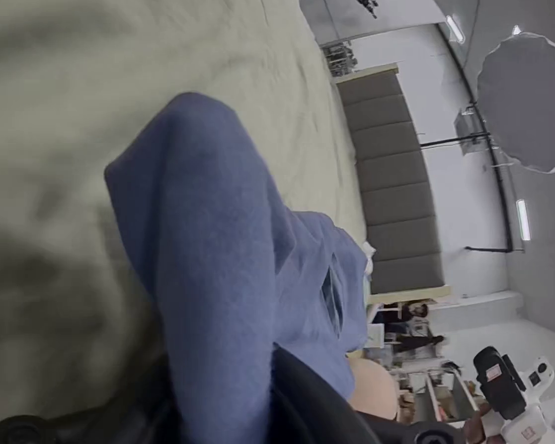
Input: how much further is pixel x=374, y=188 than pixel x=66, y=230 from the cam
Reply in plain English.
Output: 123.9 cm farther.
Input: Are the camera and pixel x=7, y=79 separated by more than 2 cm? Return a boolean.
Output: True
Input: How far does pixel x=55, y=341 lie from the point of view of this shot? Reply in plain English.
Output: The camera is 5.9 cm from pixel x=55, y=341.
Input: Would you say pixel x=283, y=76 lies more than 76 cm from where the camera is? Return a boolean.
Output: False
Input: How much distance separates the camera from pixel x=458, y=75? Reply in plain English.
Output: Depth: 629.7 cm.
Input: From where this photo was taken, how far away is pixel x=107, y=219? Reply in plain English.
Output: Estimated at 8.2 cm.
